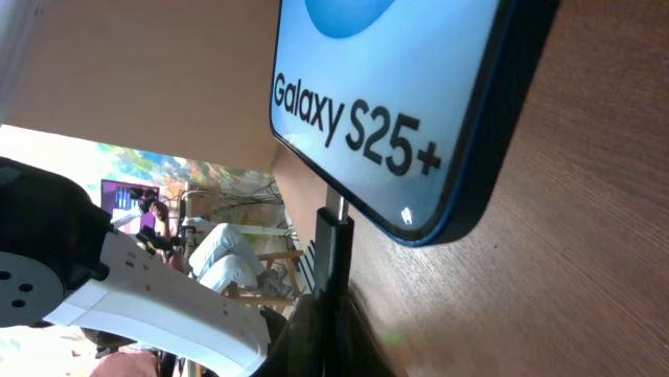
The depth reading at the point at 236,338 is 33 centimeters.
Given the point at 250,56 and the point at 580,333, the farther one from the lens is the point at 250,56.
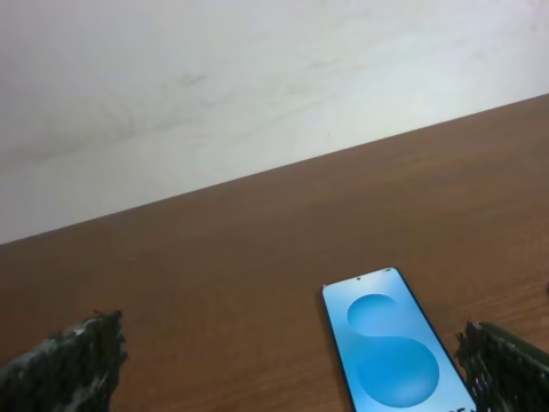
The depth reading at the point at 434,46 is 57 centimeters.
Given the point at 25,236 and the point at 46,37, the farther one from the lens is the point at 25,236.
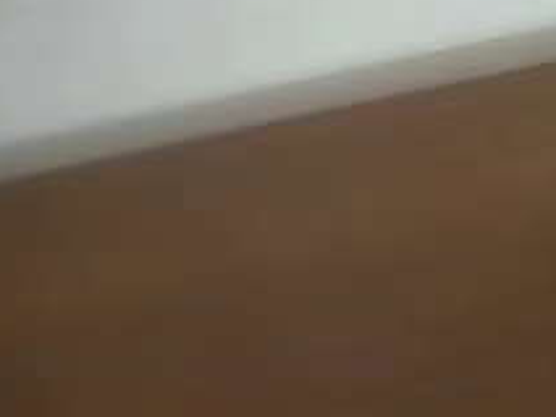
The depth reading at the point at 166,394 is 45 centimeters.
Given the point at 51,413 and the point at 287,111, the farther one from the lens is the point at 287,111.
